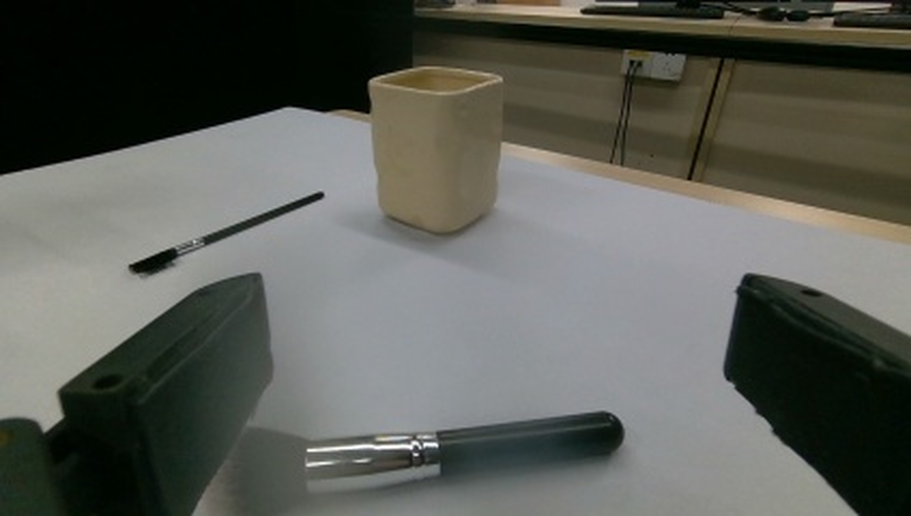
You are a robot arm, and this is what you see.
(1) Which sits in front relative to the camera, the cup or the silver ferrule at (374,461)? Format: JSON
Solution: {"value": "silver ferrule"}
(2) What is the length of the silver ferrule at (374,461) at its widest or tallest, whichever is longer (centimetres)? Format: JSON
Solution: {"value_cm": 5.1}
(3) Before I do anything, I need to know how wide the cup is. Report lengths in centimetres. Format: JSON
Solution: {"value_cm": 9.5}
